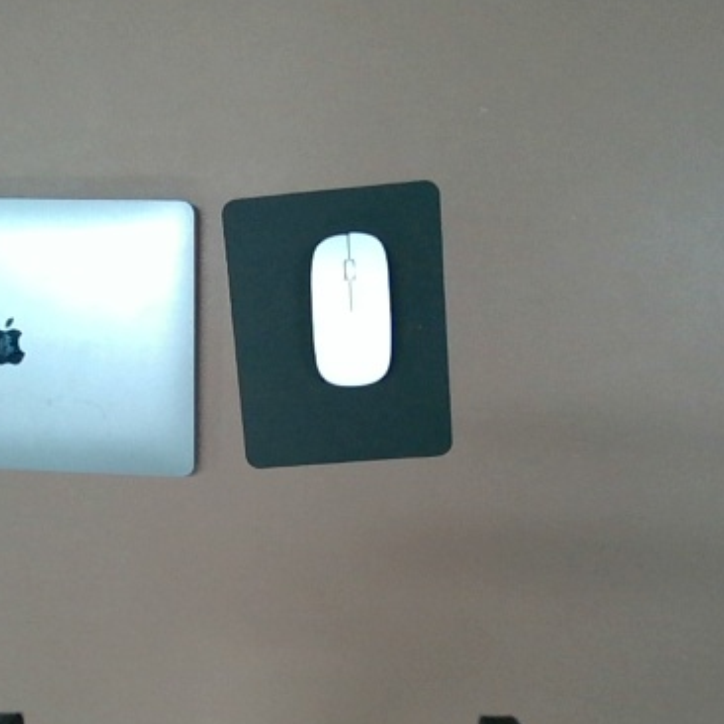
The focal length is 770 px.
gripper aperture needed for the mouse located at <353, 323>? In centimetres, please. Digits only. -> 5.9
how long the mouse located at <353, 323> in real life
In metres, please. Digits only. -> 0.113
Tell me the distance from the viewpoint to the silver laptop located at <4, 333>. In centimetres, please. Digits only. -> 60.1
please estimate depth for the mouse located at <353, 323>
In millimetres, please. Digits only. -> 571
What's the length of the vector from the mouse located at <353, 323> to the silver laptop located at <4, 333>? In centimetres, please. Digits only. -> 27.3
